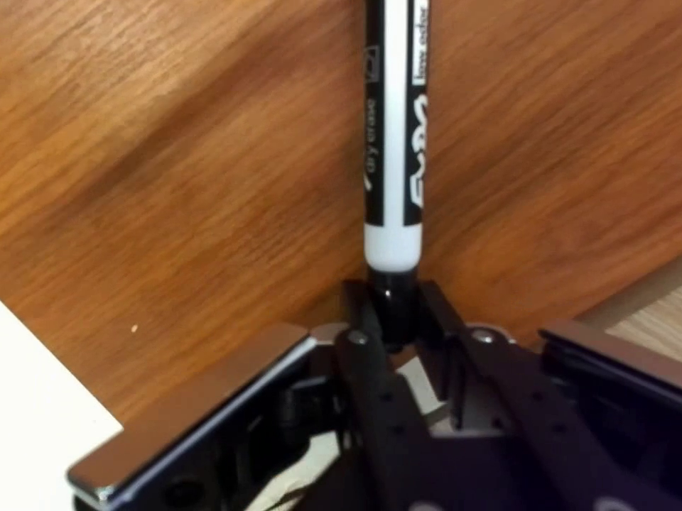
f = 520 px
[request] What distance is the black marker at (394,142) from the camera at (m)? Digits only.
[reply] 0.145
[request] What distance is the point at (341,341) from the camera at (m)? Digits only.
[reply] 0.128
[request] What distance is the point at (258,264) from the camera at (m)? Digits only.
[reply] 0.183
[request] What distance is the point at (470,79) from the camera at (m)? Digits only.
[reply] 0.170
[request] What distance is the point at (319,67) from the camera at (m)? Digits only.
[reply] 0.165
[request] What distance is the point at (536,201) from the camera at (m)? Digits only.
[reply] 0.183
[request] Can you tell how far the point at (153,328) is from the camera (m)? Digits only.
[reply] 0.188
